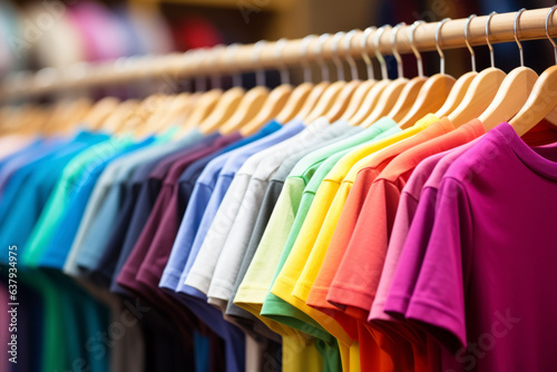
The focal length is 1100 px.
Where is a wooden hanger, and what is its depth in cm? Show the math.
Pixel: (510, 90)
Endpoints: (489, 129), (525, 9)
Size in pixels = √((525 - 489)² + (129 - 9)²) = 125 px
Real size ≈ 16.1 cm
Depth = focal length × real size / size in pixels = 1100 × 16.1 / 125 = 141.7 cm
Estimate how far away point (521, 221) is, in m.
1.303
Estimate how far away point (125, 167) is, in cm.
171.7
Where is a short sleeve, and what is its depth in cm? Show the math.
Pixel: (446, 268)
Endpoints: (439, 340), (455, 179)
Size in pixels = √((455 - 439)² + (340 - 179)²) = 162 px
Real size ≈ 17.7 cm
Depth = focal length × real size / size in pixels = 1100 × 17.7 / 162 = 120.2 cm
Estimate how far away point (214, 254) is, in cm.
149.2
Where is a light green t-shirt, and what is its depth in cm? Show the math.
Pixel: (283, 229)
Endpoints: (252, 312), (377, 123)
Size in pixels = √((377 - 252)² + (312 - 123)²) = 227 px
Real size ≈ 29.5 cm
Depth = focal length × real size / size in pixels = 1100 × 29.5 / 227 = 143.0 cm
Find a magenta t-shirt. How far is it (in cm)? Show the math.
Pixel: (411, 237)
Endpoints: (382, 317), (442, 153)
Size in pixels = √((442 - 382)² + (317 - 153)²) = 175 px
Real size ≈ 19.7 cm
Depth = focal length × real size / size in pixels = 1100 × 19.7 / 175 = 123.8 cm
